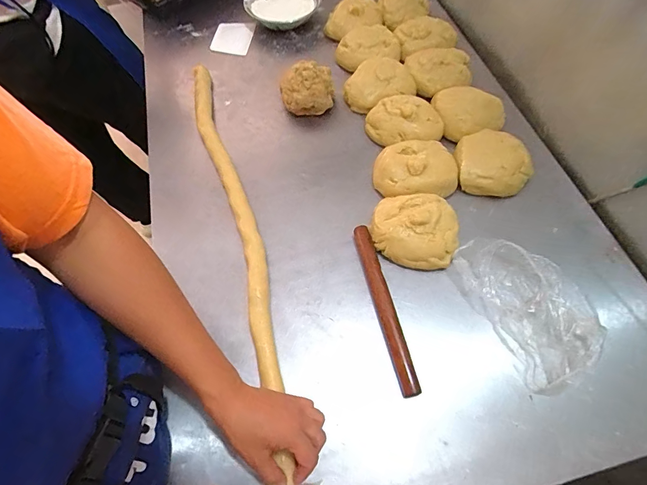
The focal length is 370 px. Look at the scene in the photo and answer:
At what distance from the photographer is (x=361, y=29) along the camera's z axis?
32.81 inches

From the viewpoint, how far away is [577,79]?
808mm

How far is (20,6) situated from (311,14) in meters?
0.608

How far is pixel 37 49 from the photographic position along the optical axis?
77.5cm

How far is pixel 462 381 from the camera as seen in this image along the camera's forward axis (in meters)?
0.537

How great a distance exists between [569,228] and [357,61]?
0.538m

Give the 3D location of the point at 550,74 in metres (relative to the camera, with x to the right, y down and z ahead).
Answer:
(0.535, -0.396, 0.866)

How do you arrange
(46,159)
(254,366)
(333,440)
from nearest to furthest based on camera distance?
(46,159)
(333,440)
(254,366)

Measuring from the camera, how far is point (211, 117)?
76.7cm

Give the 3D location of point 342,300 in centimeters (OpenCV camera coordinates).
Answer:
(3.0, 9.4, 59.7)

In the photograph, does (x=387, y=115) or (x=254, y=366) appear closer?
(x=254, y=366)

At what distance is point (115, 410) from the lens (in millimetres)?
358

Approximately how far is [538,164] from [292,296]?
20.95 inches

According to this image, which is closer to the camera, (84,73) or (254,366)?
(254,366)

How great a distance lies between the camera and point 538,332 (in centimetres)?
53.8

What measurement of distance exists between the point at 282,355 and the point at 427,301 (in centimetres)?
24.5

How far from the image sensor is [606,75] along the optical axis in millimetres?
743

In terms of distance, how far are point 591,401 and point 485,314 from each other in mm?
178

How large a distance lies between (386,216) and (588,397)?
0.390m

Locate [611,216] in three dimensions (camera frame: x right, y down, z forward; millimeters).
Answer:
(506, -46, 646)

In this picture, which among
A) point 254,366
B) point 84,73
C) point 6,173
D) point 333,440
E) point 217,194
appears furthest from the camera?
point 84,73

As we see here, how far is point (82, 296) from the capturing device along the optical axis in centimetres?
38.0
